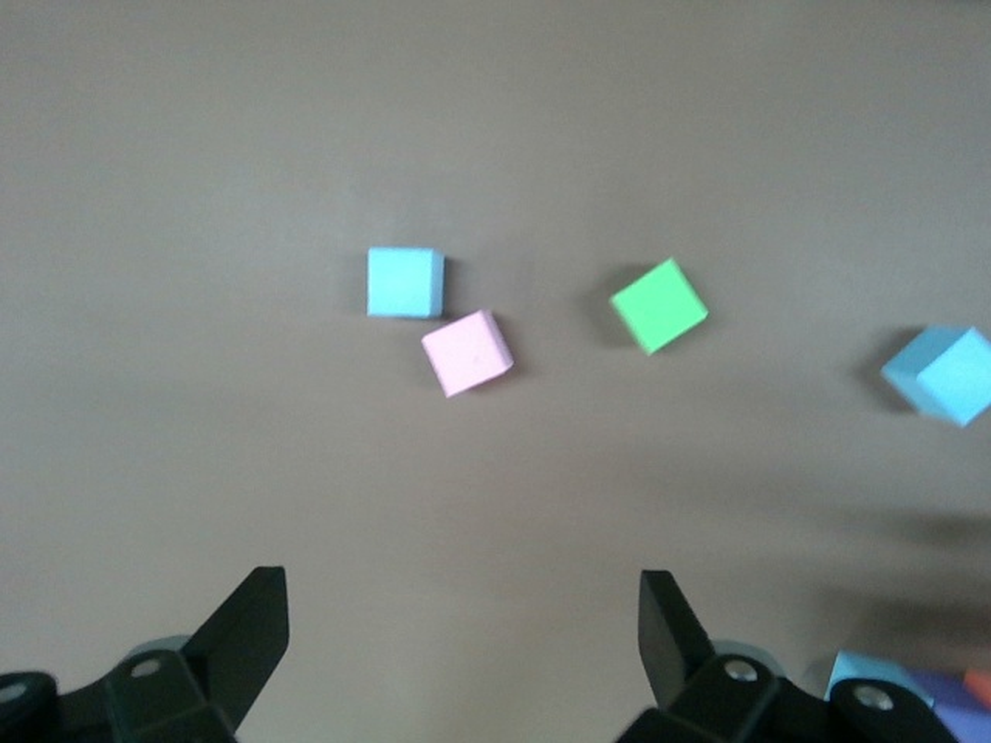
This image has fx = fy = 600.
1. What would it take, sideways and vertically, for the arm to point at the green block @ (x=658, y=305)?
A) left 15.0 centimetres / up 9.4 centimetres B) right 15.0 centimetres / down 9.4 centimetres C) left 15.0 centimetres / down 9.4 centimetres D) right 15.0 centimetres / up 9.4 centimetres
D)
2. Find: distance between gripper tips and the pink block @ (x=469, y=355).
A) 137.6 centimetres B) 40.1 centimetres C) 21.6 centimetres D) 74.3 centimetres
B)
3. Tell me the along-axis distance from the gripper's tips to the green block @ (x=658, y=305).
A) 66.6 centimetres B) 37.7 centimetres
B)
